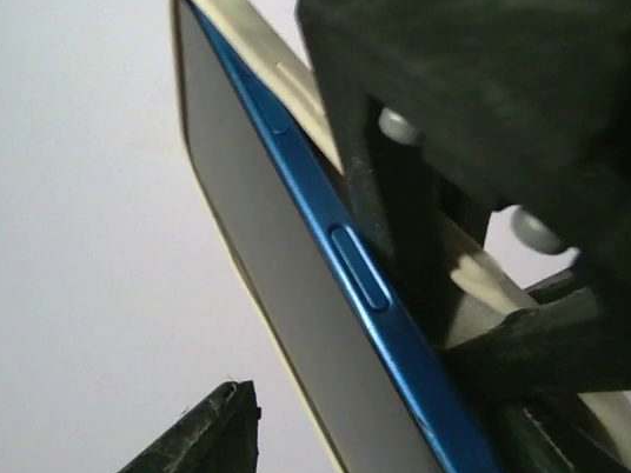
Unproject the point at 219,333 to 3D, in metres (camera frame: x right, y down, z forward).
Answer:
(-0.083, 0.085, 0.462)

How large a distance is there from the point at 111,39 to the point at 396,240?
1.589ft

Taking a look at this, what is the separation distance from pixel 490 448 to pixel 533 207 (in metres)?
0.046

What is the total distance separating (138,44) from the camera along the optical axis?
472mm

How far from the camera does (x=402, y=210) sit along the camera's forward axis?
0.078m

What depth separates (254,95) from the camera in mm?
107

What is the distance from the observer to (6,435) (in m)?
0.556

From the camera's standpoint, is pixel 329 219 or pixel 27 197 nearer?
pixel 329 219

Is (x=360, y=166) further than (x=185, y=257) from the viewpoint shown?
No

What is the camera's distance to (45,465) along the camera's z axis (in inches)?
21.31

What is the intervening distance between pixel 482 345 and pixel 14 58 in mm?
580

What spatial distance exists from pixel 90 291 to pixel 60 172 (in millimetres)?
117

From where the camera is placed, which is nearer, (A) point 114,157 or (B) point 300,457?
(B) point 300,457

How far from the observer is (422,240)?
8.4 centimetres

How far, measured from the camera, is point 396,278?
3.40 inches

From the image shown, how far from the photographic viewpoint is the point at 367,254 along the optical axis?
0.088m

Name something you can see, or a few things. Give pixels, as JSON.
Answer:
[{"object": "case", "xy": [250, 22]}]

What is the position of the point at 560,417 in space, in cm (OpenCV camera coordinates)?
(3.4, 2.5, 6.9)
